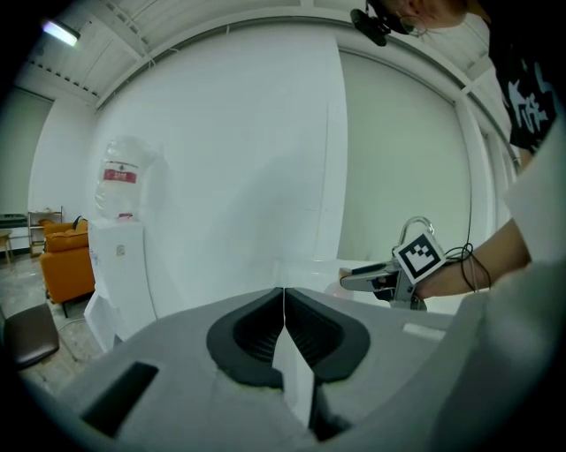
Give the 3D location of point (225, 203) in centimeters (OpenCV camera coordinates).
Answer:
(-25.2, -8.9, 54.7)

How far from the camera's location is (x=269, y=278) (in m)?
0.54

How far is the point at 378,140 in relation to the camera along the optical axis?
0.64 metres

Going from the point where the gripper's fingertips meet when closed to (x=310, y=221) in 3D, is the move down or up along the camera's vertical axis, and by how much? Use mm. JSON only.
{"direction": "up", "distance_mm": 65}

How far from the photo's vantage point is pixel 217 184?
0.55 meters

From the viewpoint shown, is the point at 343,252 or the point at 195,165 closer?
the point at 195,165

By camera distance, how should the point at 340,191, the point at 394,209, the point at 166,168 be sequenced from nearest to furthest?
the point at 340,191, the point at 166,168, the point at 394,209

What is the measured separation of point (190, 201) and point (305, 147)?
0.58 m

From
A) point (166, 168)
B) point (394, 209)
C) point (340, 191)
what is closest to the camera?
point (340, 191)

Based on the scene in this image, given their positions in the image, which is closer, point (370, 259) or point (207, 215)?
point (207, 215)

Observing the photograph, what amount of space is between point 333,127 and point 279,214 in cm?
46.5

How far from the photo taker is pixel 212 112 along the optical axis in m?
0.54

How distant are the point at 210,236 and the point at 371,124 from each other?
112.3 cm

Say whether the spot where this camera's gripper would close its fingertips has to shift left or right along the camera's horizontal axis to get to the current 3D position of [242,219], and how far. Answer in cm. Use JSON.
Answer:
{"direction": "left", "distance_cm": 17.8}

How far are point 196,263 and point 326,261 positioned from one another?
0.60 meters

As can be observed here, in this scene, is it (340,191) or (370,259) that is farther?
(370,259)

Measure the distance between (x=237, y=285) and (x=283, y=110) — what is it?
83.9 cm

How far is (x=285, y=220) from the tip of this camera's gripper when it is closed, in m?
0.42

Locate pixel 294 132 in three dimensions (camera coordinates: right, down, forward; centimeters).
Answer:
(4.6, -39.8, 51.4)

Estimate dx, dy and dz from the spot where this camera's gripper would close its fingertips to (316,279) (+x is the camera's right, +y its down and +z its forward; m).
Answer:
(0.111, 0.150, 0.348)

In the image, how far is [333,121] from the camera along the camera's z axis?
498 millimetres

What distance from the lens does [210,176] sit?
1.799 ft

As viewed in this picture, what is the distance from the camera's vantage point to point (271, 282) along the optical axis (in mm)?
538

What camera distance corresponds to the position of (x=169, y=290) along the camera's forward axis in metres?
0.60

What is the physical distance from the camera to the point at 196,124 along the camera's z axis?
1.798ft

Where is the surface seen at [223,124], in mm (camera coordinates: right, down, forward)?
(-298, -497, 537)

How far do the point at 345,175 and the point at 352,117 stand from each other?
1.672 feet
